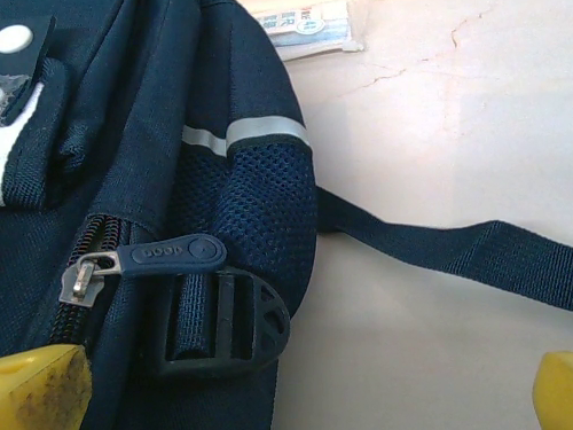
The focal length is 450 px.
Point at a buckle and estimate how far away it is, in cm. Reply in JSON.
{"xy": [246, 344], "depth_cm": 12.1}
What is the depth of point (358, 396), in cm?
16.8
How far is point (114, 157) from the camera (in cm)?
14.9
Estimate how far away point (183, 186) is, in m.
0.164
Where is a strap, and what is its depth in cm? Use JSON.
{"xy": [499, 255], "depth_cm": 16.9}
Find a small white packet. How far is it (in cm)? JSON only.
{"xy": [315, 29], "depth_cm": 36.8}
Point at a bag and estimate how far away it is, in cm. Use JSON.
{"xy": [130, 197], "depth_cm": 13.8}
